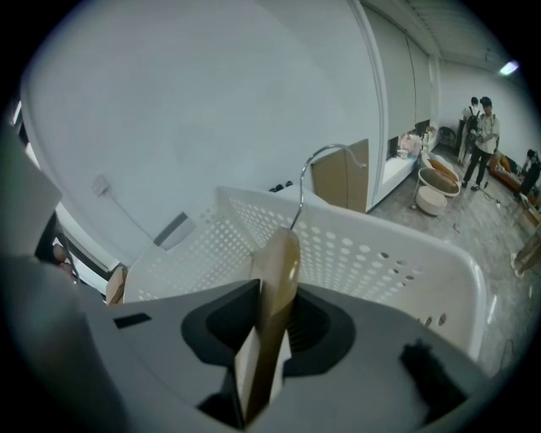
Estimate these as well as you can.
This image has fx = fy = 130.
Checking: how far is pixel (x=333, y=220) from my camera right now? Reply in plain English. The range from the camera to pixel (x=333, y=220) is 10.4 cm.
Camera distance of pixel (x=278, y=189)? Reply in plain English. The depth of pixel (x=278, y=189) is 73.4 cm.
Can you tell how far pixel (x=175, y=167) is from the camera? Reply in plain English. Pixel (x=175, y=167) has a depth from the camera of 48.6 cm.
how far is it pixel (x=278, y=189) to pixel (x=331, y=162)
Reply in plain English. The real-world distance between pixel (x=278, y=189) and pixel (x=331, y=162) is approximately 43.6 cm.
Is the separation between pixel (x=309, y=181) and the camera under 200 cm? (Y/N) Y
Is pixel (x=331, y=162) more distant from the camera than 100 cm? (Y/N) N
